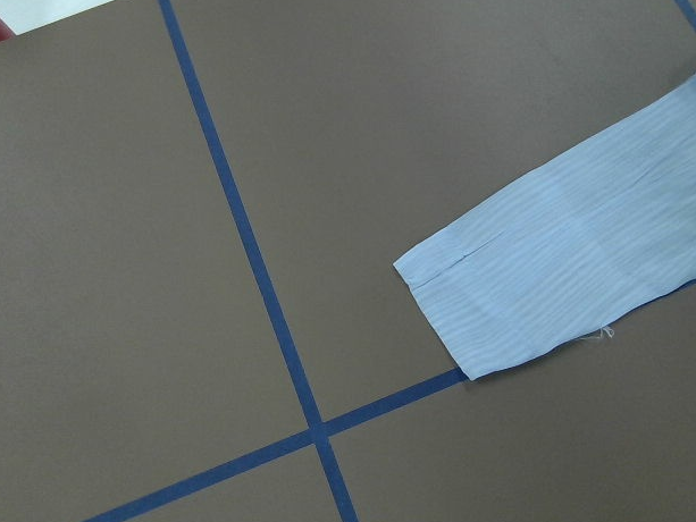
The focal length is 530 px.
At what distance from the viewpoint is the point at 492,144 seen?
0.406 meters

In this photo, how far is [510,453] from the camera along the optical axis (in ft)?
1.143

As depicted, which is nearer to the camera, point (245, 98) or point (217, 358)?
point (217, 358)

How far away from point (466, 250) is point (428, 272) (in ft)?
0.108

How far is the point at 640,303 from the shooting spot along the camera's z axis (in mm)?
369

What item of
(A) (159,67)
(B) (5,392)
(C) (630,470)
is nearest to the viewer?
(C) (630,470)

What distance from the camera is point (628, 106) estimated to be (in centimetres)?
40.9

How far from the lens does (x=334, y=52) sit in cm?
43.3

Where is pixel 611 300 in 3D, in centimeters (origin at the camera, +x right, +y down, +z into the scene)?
(18.5, 2.8, 37.0)

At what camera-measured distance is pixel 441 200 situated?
39.6 centimetres

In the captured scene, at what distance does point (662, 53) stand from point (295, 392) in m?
0.390

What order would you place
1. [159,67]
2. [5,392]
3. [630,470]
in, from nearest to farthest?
[630,470], [5,392], [159,67]

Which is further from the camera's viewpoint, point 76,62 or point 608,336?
point 76,62

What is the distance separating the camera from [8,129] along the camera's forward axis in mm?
428

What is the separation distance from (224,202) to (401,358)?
0.177 m

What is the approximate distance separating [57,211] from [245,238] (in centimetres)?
14.9

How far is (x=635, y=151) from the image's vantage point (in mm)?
399

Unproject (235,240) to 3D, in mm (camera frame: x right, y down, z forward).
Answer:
(-84, -16, 395)

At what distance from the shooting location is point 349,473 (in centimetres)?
35.0

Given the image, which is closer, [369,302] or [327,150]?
[369,302]

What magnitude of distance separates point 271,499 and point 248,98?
0.985ft

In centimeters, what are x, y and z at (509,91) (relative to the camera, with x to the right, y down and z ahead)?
(12.8, -13.4, 41.7)

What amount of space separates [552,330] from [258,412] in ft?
0.691
